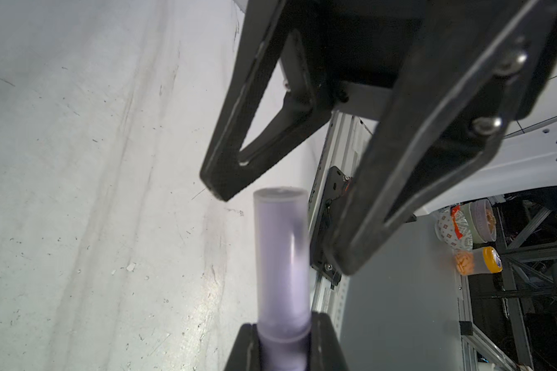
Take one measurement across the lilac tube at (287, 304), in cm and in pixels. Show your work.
Physical size ≈ 1.5 cm
Endpoints: (258, 305), (309, 304)
Size in the image = √((309 − 258)² + (305 − 304)²) = 51 px
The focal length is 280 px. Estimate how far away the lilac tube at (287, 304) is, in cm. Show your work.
Distance = focal length × physical size / size in the image = 280 × 1.5 / 51 = 8.2 cm
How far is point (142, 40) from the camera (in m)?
0.356
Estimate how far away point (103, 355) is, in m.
0.238
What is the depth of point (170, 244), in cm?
30.2
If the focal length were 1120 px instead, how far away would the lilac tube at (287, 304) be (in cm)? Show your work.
Distance = focal length × physical size / size in the image = 1120 × 1.5 / 51 = 32.9 cm
